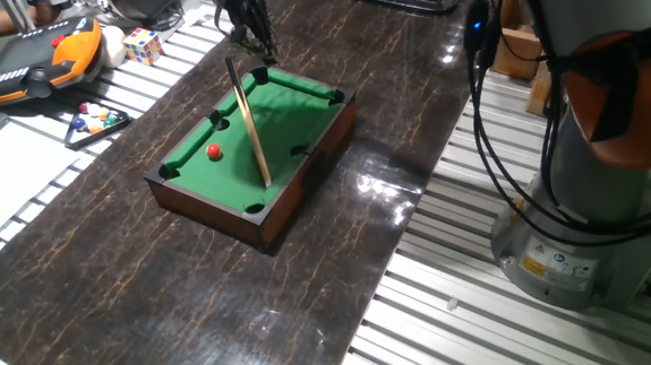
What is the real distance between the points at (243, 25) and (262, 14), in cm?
5.1
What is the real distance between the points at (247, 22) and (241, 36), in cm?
3.2
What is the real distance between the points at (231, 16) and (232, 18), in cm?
0.4
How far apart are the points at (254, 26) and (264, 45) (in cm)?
3.6
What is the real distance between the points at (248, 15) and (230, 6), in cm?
3.7
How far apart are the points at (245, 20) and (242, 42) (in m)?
0.03
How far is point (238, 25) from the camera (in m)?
0.74
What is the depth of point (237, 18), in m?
0.74
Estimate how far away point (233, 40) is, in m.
0.74
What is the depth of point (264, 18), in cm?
79.7
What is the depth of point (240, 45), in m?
0.76
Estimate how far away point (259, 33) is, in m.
0.78
